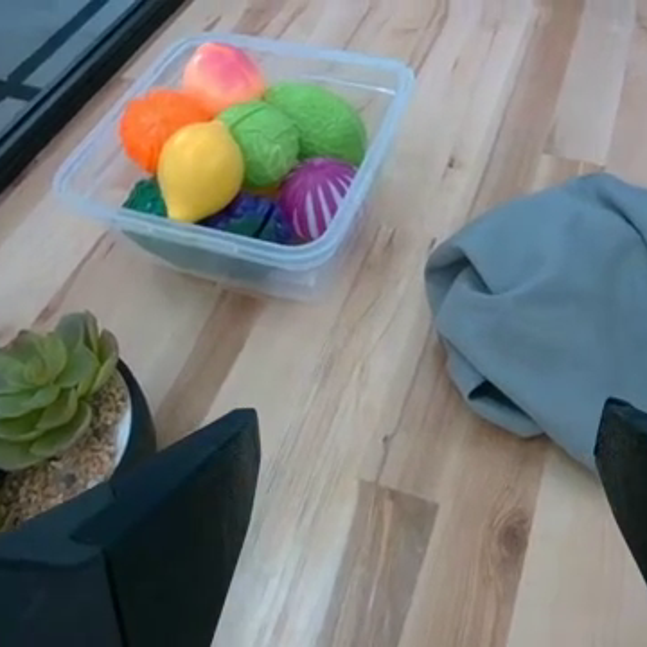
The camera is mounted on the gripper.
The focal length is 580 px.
Suppose the gripper picks items starting from the bottom of the frame and working up. Which of the tupperware or the green ball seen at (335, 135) does it pick second?
Answer: The green ball
Which of the tupperware or the green ball would a wiper moving downward from the image's top border reach sooner?
Answer: The green ball
